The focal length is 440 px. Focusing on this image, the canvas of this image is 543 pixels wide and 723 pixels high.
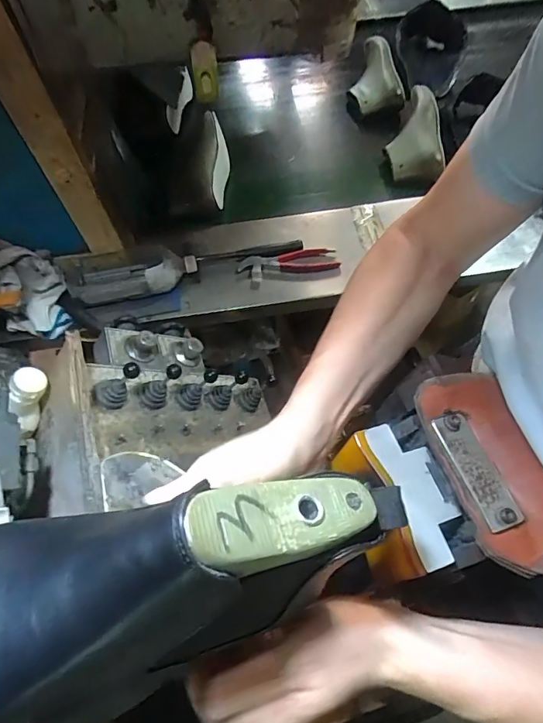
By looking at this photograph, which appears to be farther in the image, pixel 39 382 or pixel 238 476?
pixel 39 382

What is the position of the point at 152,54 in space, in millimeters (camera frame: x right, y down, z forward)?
(-152, -393, 562)

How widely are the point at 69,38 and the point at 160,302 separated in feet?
1.370

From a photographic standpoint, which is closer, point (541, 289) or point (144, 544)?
point (144, 544)

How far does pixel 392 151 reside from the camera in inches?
41.11

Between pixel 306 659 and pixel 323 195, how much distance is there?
1000 mm

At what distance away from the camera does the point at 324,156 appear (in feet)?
3.705

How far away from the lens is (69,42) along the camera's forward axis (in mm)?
581

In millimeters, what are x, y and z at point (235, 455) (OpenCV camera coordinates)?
(-27, 71, 332)

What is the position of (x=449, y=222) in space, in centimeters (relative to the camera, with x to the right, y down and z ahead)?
(14.3, -11.1, 34.9)

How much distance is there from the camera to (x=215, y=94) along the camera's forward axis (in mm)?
613

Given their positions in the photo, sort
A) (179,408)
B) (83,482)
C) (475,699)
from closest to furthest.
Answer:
(475,699) < (83,482) < (179,408)

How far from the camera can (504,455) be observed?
1.058 feet

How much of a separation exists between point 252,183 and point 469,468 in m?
0.916

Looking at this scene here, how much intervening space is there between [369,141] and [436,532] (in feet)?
3.691

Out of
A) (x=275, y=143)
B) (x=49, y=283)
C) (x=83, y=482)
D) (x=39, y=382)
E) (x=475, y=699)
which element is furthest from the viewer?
(x=275, y=143)

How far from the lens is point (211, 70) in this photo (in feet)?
1.897

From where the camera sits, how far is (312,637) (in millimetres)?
263

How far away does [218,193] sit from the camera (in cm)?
101.2

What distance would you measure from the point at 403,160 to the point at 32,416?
936 millimetres

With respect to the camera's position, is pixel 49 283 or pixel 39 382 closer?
pixel 39 382

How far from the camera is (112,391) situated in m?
0.592

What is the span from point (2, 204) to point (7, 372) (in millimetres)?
287
